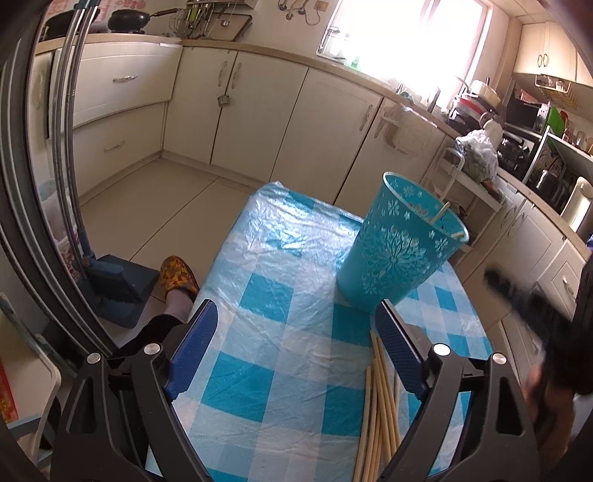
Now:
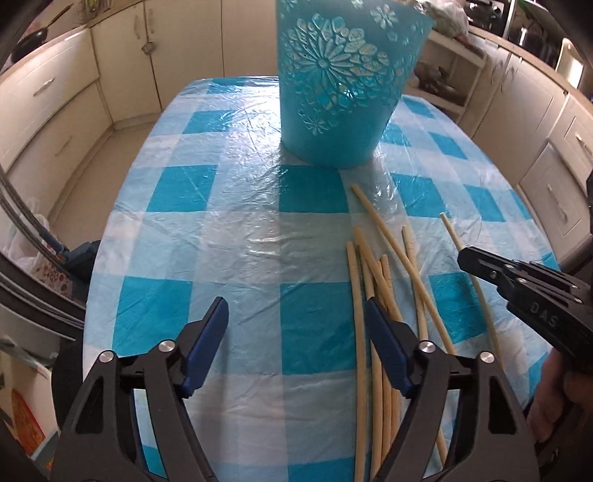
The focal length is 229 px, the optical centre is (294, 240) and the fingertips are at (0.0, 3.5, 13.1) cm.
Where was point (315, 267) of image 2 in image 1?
[347, 378]
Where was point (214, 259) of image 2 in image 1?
[289, 360]
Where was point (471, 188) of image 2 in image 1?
[452, 336]
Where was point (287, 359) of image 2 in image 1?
[324, 425]
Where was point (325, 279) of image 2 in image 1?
[351, 386]
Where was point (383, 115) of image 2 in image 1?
[411, 290]
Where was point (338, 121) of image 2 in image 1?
[384, 291]
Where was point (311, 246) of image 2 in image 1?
[347, 365]
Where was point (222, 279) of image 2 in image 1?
[293, 374]
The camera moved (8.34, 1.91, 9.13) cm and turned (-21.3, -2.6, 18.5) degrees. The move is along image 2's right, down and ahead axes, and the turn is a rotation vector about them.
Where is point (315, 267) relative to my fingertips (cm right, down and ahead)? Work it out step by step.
In image 1: (347, 378)
Lens distortion: too large to triangulate
Depth by eye ≈ 14.6 cm
Right of the camera = (x - centre x) · depth / focal length = (315 - 294) · 14.6 / 229 = 1.3 cm
Down from the camera = (y - centre y) · depth / focal length = (267 - 240) · 14.6 / 229 = 1.7 cm
Offset = (right, down, depth) - fingertips = (1.3, 1.7, 14.6) - (0.0, 3.5, 13.1) = (1.3, -1.8, 1.5) cm
Between the fingers? no
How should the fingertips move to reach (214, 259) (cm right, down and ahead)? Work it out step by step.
In image 1: (289, 360)
Lens distortion: too large to triangulate
Depth by eye ≈ 14.2 cm
Right of the camera ≈ -5.3 cm
Down from the camera ≈ 1.2 cm
Offset = (right, down, depth) - fingertips = (-5.3, 1.2, 14.2) - (0.0, 3.5, 13.1) = (-5.3, -2.3, 1.1) cm
Between the fingers? no
